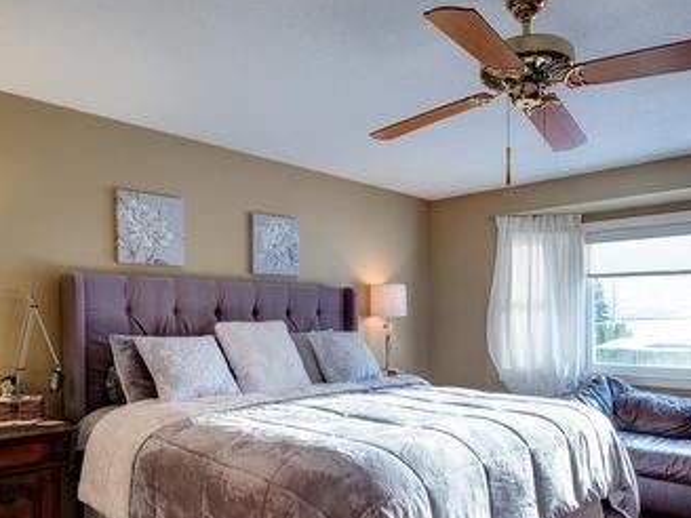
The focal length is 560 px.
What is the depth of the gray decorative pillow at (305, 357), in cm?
363.4
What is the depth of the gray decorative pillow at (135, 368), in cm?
288.3
